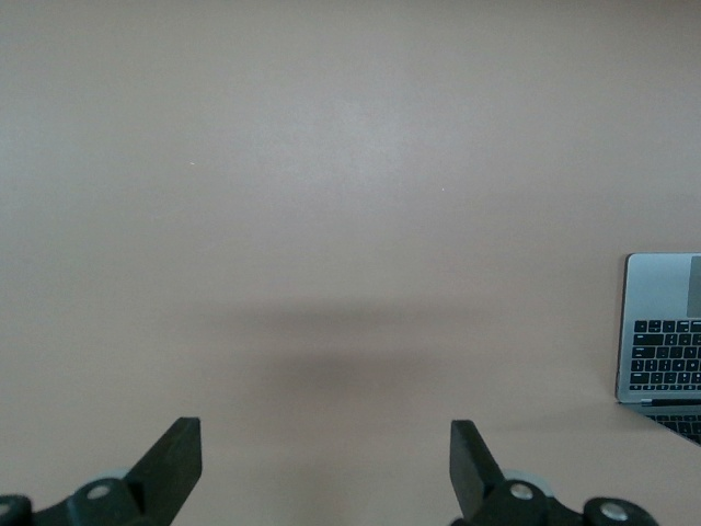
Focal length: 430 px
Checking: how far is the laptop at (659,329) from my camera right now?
About 57.5 centimetres.
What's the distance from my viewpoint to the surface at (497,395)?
About 59.1 centimetres.
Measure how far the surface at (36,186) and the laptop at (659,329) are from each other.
About 85.8 centimetres.
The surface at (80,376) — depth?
About 58.8 centimetres.
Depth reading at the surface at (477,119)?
About 54.4 centimetres.
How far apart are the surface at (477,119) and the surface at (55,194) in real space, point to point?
About 56.0 centimetres.
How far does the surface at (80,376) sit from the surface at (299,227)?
About 37.3 centimetres.
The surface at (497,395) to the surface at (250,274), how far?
About 38.0 centimetres.
